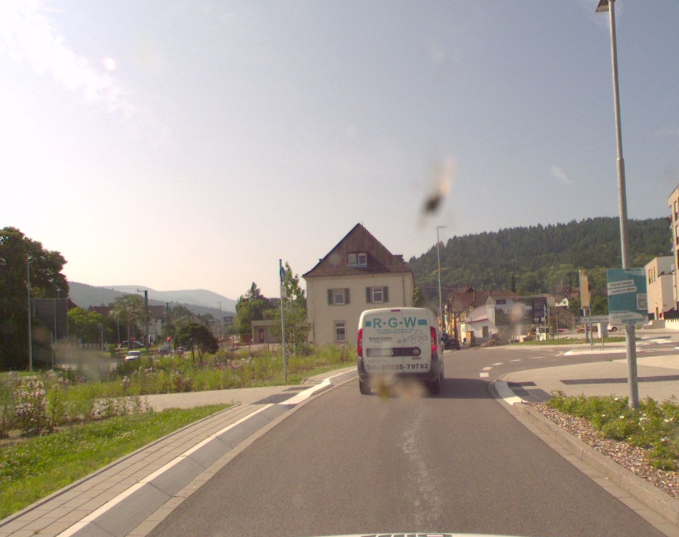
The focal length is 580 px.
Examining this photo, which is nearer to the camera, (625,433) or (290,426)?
(625,433)

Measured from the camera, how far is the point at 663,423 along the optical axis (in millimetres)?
6538

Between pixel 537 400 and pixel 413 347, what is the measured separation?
2727 millimetres

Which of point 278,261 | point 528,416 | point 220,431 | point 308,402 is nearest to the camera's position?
point 220,431

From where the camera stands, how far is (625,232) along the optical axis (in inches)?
326

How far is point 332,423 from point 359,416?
702 millimetres

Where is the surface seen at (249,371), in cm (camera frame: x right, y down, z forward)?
(-291, 345, 1947)

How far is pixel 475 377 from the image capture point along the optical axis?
1572 centimetres

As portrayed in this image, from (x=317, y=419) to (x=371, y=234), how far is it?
57.4m

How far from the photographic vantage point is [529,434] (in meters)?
7.16

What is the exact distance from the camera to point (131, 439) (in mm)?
7556

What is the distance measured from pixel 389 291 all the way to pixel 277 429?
54232 mm

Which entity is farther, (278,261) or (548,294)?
(548,294)

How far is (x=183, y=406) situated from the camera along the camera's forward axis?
1147 centimetres

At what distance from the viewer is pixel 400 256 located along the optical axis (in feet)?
219

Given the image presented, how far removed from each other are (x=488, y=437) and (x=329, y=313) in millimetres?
56003

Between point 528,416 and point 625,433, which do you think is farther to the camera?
point 528,416

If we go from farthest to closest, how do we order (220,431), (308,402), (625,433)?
(308,402) > (220,431) > (625,433)

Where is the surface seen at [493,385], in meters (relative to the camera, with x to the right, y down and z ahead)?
(3.65, 2.72, 12.98)

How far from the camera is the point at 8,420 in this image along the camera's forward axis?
29.7 feet

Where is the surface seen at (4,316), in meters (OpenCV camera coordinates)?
(-28.28, 4.25, 52.38)

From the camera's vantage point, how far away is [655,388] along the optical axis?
34.6ft

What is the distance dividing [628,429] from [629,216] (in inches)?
123
